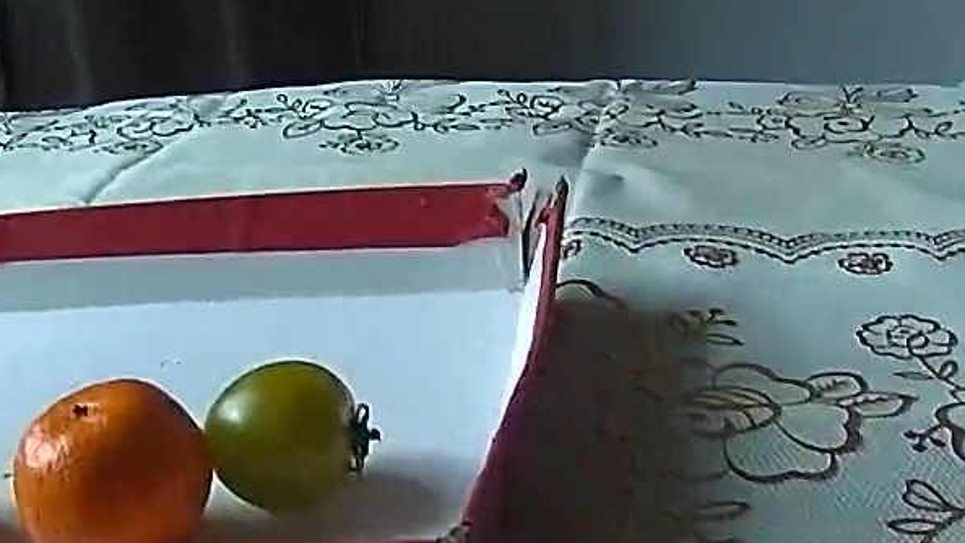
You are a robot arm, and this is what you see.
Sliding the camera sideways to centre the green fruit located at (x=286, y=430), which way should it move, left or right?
left
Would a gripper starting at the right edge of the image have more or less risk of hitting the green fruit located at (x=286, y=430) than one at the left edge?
less
